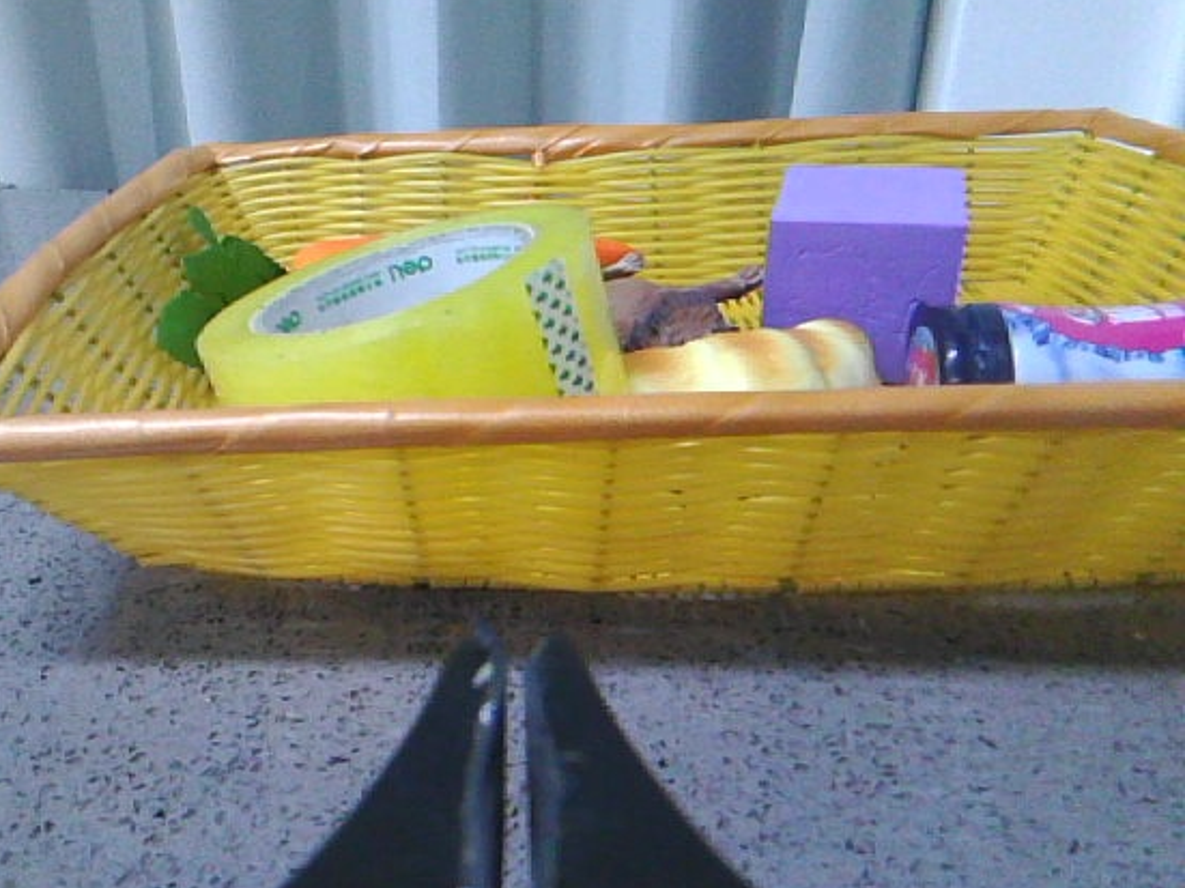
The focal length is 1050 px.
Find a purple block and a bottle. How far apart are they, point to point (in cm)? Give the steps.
Purple block: at (863, 244), depth ≈ 35.0 cm
Bottle: at (1057, 342), depth ≈ 28.1 cm
Offset in the image plane ≈ 4.7 cm
Depth offset = 35.0 - 28.1 = 6.9 cm
Straight-line distance = √(offset in the image plane² + depth offset²) = √(4.7² + 6.9²) = 8.3 cm
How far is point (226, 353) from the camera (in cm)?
27.1
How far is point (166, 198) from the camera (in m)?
0.41
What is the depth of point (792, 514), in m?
0.24
